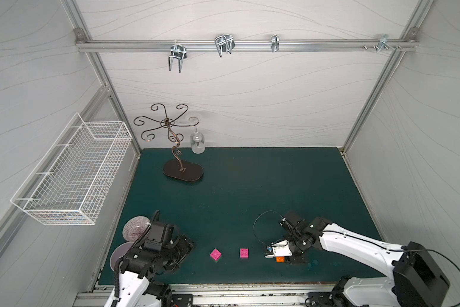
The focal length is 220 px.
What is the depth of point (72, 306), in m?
0.752
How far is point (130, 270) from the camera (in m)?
0.516
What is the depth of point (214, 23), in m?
0.778
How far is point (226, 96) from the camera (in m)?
1.001
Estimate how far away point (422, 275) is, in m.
0.458
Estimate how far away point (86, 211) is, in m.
0.575
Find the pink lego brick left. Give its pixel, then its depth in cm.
(216, 254), 82.8 cm
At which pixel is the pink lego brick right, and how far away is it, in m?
(243, 252), 0.851 m
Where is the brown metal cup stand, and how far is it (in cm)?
(178, 169), 111.6 cm
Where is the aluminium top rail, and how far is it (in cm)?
(81, 46), 78.8 cm
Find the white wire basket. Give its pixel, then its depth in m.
(71, 185), 0.692 m
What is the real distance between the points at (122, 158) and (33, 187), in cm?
24.5
